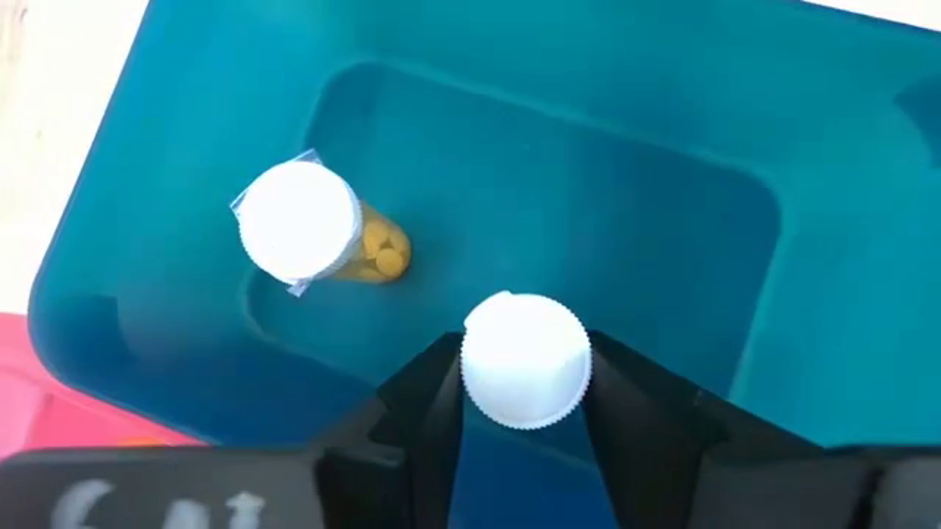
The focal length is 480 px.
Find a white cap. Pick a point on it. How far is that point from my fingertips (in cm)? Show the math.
Where the fingertips would meet: at (519, 352), depth ~ 11.0 cm
White cap: at (525, 357), depth ~ 9.9 cm
Forward = object depth - fingertip depth = 9.9 - 11.0 = -1.1 cm
Right of the fingertips ~ 0.0 cm
Down from the fingertips ~ -0.1 cm
Distance = sqrt(forward**2 + right**2 + down**2) = sqrt((-1.1)**2 + 0.0**2 + (-0.1)**2) = 1.1 cm
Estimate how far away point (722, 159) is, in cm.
15.7
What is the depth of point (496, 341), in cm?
10.1
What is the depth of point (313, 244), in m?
0.102
